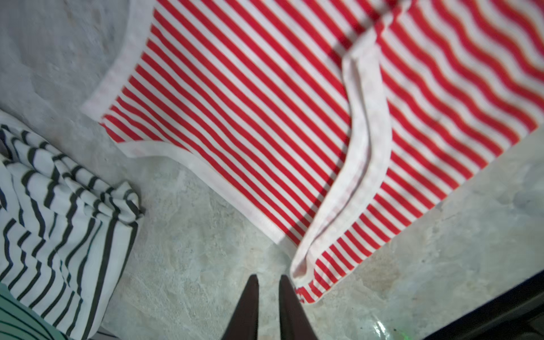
please estimate depth for the point at (373, 254) -> 0.158 meters
please estimate depth for the point at (352, 20) -> 0.110 meters
please estimate depth for the point at (463, 67) -> 0.109 meters
please estimate depth for the point at (318, 114) -> 0.131 meters
